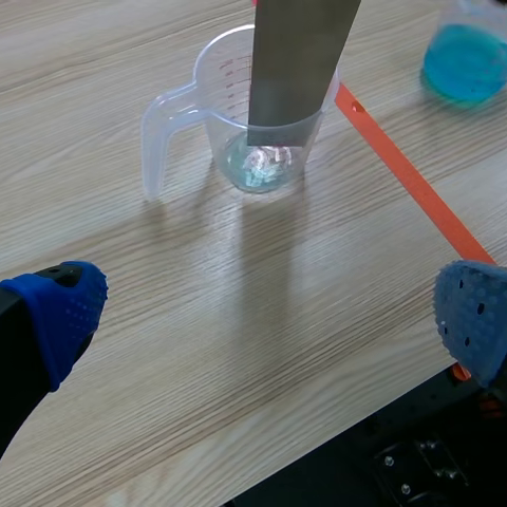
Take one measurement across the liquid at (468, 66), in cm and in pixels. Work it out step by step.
Actual span ≈ 5.9 cm
Edges: (456, 98), (483, 31)
Span in pixels = √((483 - 456)² + (98 - 31)²) = 72 px
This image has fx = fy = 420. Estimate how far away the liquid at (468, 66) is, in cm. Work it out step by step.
Depth = focal length × actual span / span in pixels = 420 × 5.9 / 72 = 34.4 cm
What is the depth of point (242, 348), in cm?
27.8
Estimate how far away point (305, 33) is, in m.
0.202
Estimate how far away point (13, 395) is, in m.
0.080
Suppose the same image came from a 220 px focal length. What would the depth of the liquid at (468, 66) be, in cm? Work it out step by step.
Depth = focal length × actual span / span in pixels = 220 × 5.9 / 72 = 18.0 cm
